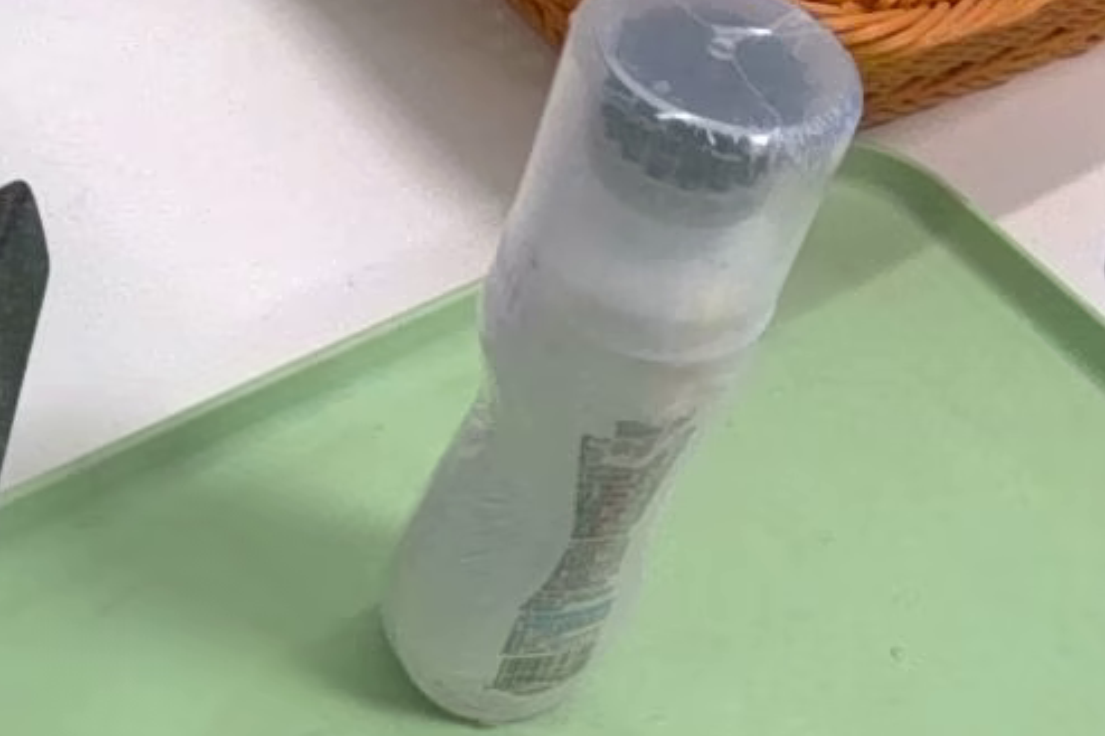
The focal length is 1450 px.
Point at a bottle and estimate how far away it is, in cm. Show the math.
Pixel: (598, 410)
Edge pixels: (482, 309), (731, 391)
Size in pixels = sqrt((731 - 482)^2 + (391 - 309)^2) = 262 px
Actual size: about 3.7 cm
Depth = focal length * actual size / size in pixels = 1450 * 3.7 / 262 = 20.5 cm
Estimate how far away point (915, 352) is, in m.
0.364
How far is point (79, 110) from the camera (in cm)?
37.5
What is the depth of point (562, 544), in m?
0.231
